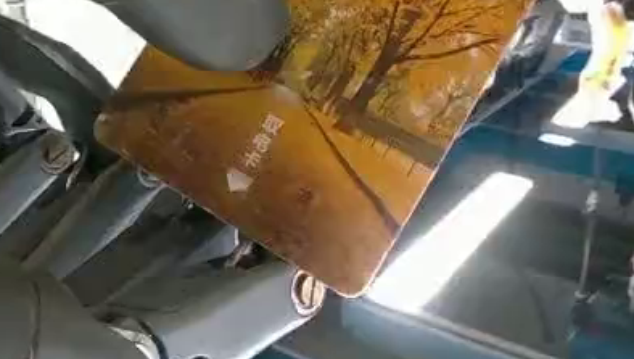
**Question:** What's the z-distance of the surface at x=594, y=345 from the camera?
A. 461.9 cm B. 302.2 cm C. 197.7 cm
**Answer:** C. 197.7 cm

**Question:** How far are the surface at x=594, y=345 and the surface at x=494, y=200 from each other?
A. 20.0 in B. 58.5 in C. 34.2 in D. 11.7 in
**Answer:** B. 58.5 in

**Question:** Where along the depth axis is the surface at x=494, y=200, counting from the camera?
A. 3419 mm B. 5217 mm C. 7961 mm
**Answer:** A. 3419 mm

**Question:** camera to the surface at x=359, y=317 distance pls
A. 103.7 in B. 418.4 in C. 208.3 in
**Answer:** A. 103.7 in

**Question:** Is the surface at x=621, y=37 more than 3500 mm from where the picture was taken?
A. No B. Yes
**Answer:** A. No

